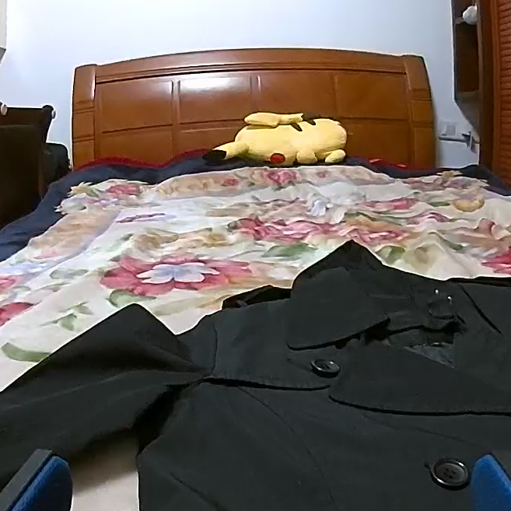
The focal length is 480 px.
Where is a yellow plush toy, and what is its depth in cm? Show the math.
Pixel: (280, 138)
Edges: (235, 137), (345, 140)
Apparent size = sqrt((345 - 235)^2 + (140 - 137)^2) = 110 px
Actual size ≈ 37.6 cm
Depth = focal length * actual size / apparent size = 480 * 37.6 / 110 = 164.1 cm
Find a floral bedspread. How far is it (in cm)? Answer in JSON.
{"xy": [180, 244], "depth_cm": 81.0}
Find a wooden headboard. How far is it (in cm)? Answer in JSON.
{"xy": [155, 110], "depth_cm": 165.1}
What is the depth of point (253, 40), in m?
1.671
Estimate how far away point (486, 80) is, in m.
1.402
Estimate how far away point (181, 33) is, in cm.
163.4
